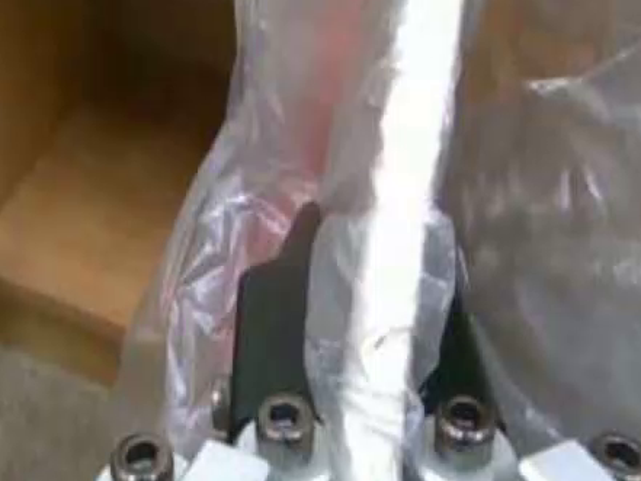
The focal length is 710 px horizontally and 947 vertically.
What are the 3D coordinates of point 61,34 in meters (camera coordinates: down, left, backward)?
(-0.126, 0.211, -0.566)

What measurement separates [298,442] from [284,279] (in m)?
0.033

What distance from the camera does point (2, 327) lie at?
0.538m

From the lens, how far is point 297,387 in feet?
0.359

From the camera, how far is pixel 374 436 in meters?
0.101

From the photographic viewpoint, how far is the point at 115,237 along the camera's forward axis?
1.841 feet

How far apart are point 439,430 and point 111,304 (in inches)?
18.05

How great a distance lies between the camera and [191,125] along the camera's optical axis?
669 millimetres

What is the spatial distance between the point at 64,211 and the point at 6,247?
0.053m

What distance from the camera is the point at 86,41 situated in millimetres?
626

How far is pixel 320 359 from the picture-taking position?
0.359 ft

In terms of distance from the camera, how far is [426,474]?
99 millimetres

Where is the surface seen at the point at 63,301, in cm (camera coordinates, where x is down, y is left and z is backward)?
(3.4, 19.0, -51.4)

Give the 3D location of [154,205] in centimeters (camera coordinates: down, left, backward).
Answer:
(-2.2, 14.0, -59.4)

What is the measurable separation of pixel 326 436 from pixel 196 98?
62.1 cm

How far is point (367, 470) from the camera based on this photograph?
0.100m

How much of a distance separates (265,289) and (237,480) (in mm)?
43
